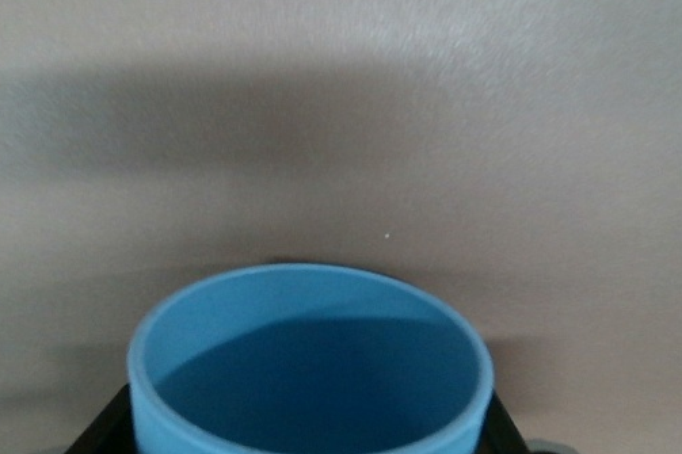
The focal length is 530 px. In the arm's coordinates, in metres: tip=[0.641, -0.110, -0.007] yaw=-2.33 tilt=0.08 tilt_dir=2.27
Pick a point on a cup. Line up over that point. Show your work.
Cup: pixel (311, 407)
Going straight down, the gripper lands at: (309, 390)
Error right in the picture ≈ 0.001 m
Error up in the picture ≈ -0.001 m
Picture right, in the arm's axes = (cos(yaw), sin(yaw)) = (cos(-2.33), sin(-2.33)) = (-0.688, -0.725)
Picture up, in the arm's axes = (-sin(yaw), cos(yaw)) = (0.725, -0.688)
Move = error right × picture right + error up × picture up = 0.001 × (-0.688, -0.725) + (-0.001) × (0.725, -0.688) = (-0.001, 0.000) m
New position = tip + move = (0.641, -0.110) + (-0.001, 0.000) = (0.640, -0.110) m
Length of the move = √((-0.001)² + 0.000²) = 0.001 m
Lined up to begin with (within 0.02 m)? 0.001 < 0.02, so yes
